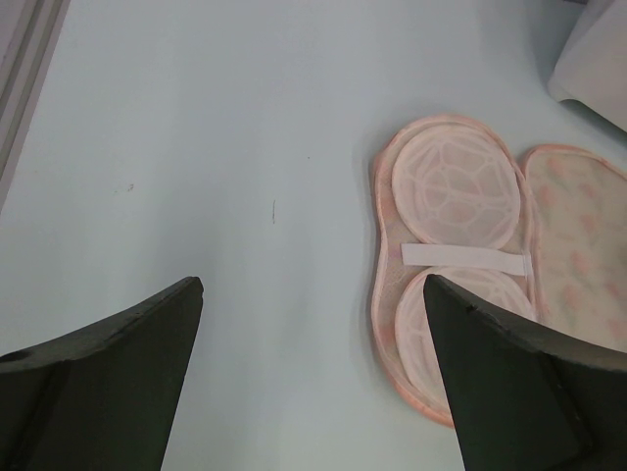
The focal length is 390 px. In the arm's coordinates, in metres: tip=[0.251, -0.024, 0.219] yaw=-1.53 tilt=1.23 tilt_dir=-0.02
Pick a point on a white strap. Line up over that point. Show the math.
White strap: at (462, 257)
Where the gripper would land: (275, 333)
Gap right in the image ≈ 0.185 m
Gap up in the image ≈ 0.074 m
Image right, in the arm's axes = (cos(yaw), sin(yaw)) = (cos(-1.53), sin(-1.53)) = (0.041, -0.999)
Image up, in the arm's axes = (-sin(yaw), cos(yaw)) = (0.999, 0.041)
Move = gap right × image right + gap up × image up = 0.185 × (0.041, -0.999) + 0.074 × (0.999, 0.041) = (0.082, -0.182) m
Goal = tip + move = (0.251, -0.024) + (0.082, -0.182) = (0.333, -0.206) m
Length of the move = √(0.082² + (-0.182)²) = 0.200 m
Already lined up (within 0.02 m)? 0.200 ≥ 0.02, so no
